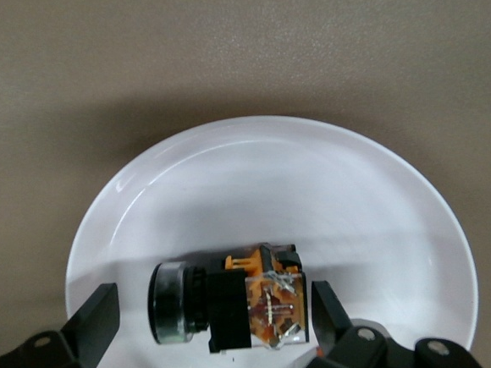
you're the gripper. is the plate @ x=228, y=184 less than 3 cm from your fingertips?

No

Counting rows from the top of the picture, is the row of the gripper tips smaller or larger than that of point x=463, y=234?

Larger

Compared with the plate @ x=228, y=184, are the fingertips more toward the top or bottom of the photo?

Bottom

